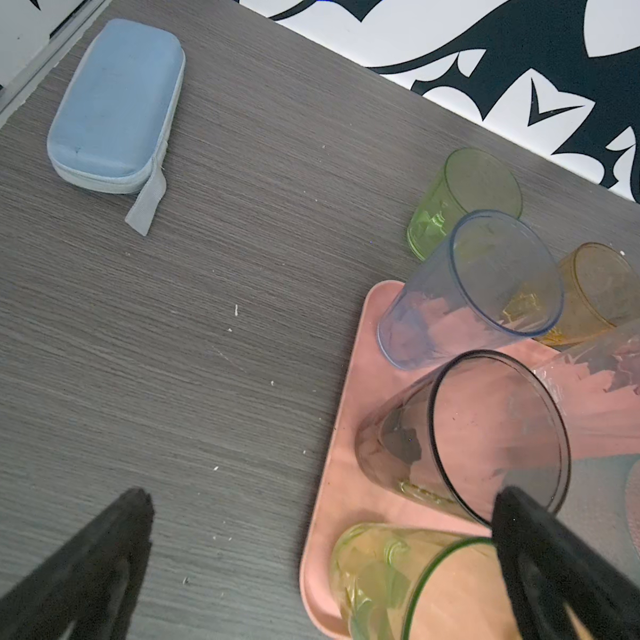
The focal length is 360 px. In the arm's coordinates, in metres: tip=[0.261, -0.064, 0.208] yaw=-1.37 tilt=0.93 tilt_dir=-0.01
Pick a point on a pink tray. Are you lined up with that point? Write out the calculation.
Pink tray: pixel (351, 501)
Going straight down, the gripper lands at: (242, 495)
Error right in the picture ≈ 0.086 m
Error up in the picture ≈ -0.004 m
Picture right, in the arm's axes = (cos(yaw), sin(yaw)) = (cos(-1.37), sin(-1.37)) = (0.199, -0.980)
Picture up, in the arm's axes = (-sin(yaw), cos(yaw)) = (0.980, 0.199)
Move = error right × picture right + error up × picture up = 0.086 × (0.199, -0.980) + (-0.004) × (0.980, 0.199) = (0.013, -0.085) m
Target = tip + move = (0.261, -0.064) + (0.013, -0.085) = (0.274, -0.149) m
Distance to move = √(0.013² + (-0.085)²) = 0.086 m
Lined up (within 0.02 m)? 0.086 ≥ 0.02, so no
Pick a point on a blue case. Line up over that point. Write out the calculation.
Blue case: pixel (116, 110)
Going straight down, the gripper lands at: (242, 495)
Error right in the picture ≈ -0.136 m
Error up in the picture ≈ 0.280 m
Picture right, in the arm's axes = (cos(yaw), sin(yaw)) = (cos(-1.37), sin(-1.37)) = (0.199, -0.980)
Picture up, in the arm's axes = (-sin(yaw), cos(yaw)) = (0.980, 0.199)
Move = error right × picture right + error up × picture up = -0.136 × (0.199, -0.980) + 0.280 × (0.980, 0.199) = (0.247, 0.189) m
Target = tip + move = (0.261, -0.064) + (0.247, 0.189) = (0.508, 0.125) m
Distance to move = √(0.247² + 0.189²) = 0.311 m
Lined up to begin with (within 0.02 m)? 0.311 ≥ 0.02, so no
